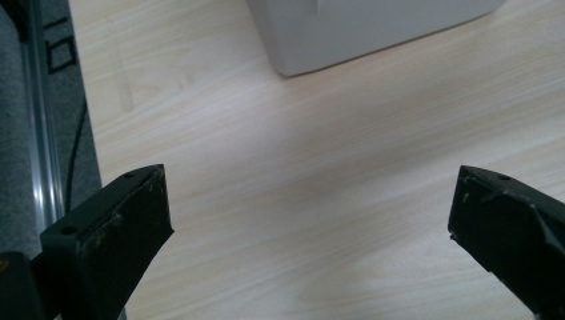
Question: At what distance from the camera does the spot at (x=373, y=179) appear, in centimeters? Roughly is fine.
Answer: Depth: 18 cm.

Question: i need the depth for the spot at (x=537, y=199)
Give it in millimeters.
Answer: Estimated at 69 mm.

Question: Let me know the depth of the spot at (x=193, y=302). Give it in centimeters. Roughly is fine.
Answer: It's 18 cm away.

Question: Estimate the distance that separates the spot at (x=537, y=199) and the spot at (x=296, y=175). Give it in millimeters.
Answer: approx 132 mm

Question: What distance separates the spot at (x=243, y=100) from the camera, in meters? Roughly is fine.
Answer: The camera is 0.21 m from the spot at (x=243, y=100).

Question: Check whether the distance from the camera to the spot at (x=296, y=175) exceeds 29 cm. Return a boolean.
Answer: false

